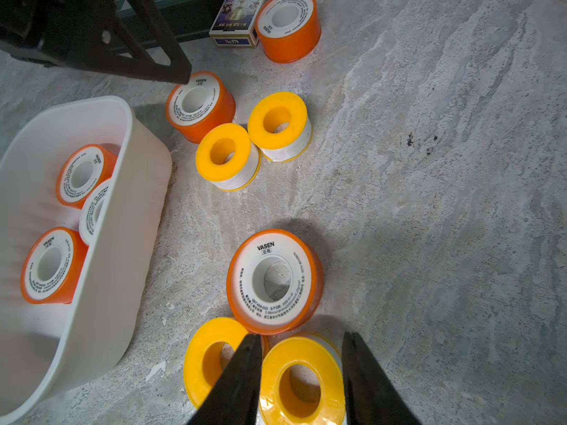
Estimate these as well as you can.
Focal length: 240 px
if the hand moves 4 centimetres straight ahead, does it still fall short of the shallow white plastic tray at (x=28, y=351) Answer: yes
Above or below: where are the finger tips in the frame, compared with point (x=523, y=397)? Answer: above
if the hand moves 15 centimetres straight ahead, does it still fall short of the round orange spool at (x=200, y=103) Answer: yes
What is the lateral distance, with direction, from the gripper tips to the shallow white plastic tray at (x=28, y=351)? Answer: 263 millimetres to the left
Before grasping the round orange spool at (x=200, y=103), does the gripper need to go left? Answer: yes
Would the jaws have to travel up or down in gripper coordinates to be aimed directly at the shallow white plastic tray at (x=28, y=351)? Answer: down
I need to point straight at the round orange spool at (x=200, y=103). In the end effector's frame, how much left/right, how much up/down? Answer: 109 millimetres to the left and 68 millimetres up
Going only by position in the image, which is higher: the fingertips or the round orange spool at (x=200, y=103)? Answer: the round orange spool at (x=200, y=103)
